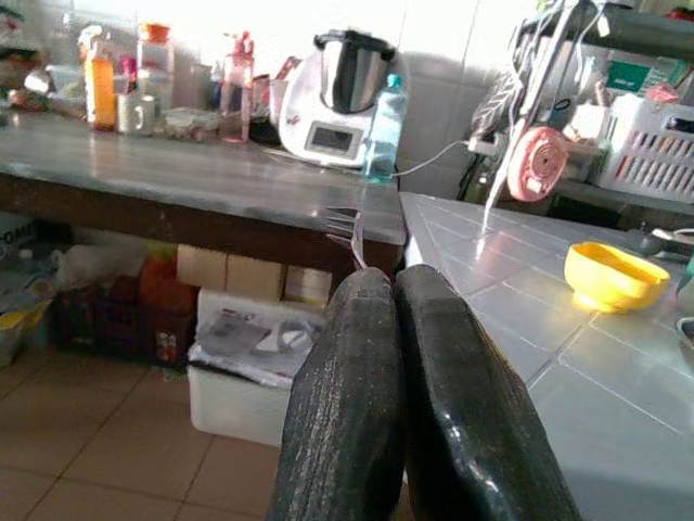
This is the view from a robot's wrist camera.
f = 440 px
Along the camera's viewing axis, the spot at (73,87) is 1.05 m out.
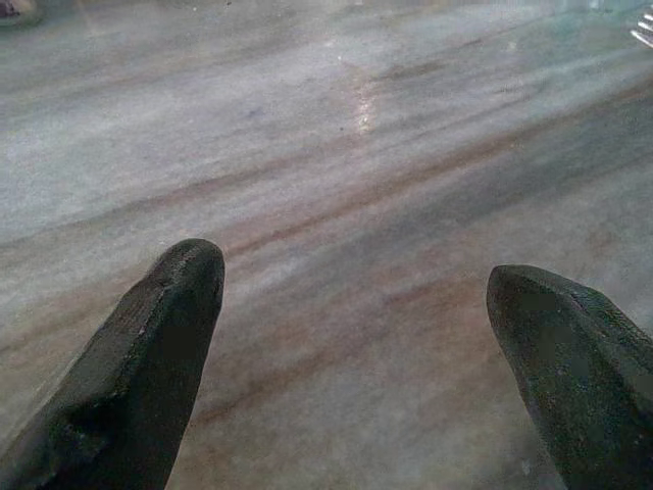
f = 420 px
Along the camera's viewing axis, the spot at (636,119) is 0.18 m out.
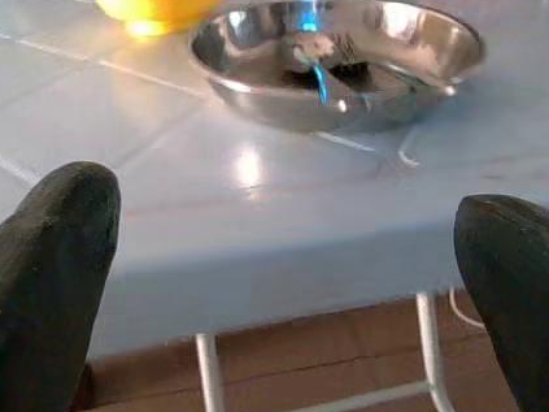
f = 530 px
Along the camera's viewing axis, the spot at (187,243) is 0.20 m out.
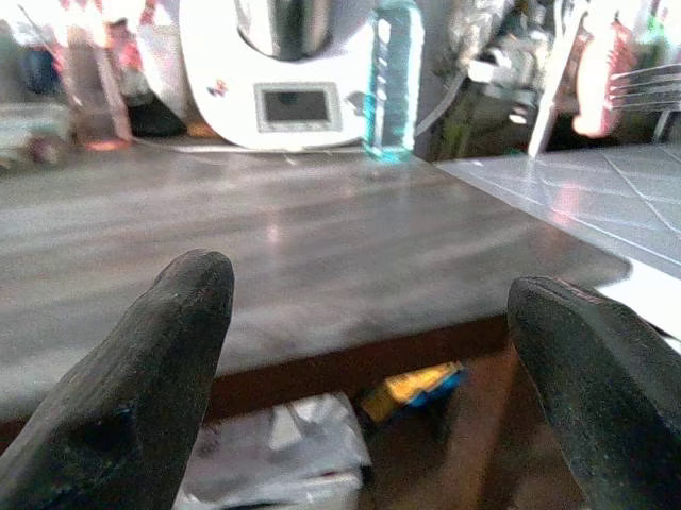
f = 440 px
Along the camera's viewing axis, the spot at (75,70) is 0.59 m out.
